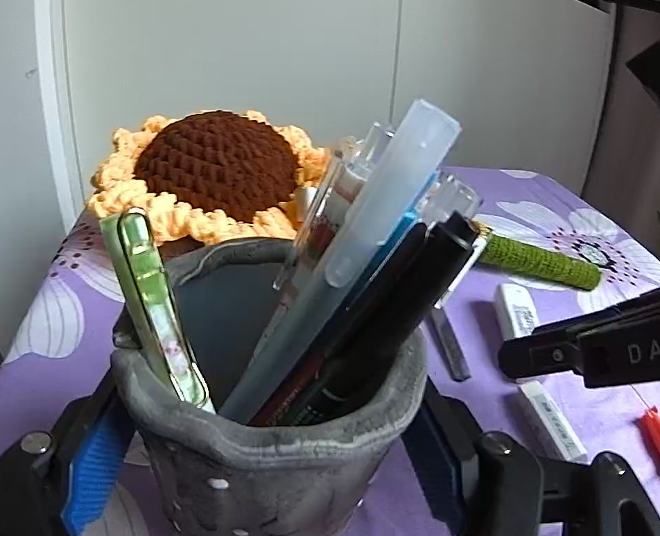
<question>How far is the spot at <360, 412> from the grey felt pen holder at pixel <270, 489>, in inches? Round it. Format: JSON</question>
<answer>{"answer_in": 1}</answer>
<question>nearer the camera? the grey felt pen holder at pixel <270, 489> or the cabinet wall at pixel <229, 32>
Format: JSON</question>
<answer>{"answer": "grey felt pen holder"}</answer>
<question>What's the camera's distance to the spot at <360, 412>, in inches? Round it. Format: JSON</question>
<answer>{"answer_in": 3}</answer>
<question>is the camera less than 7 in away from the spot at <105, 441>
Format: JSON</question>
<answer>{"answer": true}</answer>
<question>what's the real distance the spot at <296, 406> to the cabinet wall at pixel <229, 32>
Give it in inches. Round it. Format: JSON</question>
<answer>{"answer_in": 24}</answer>
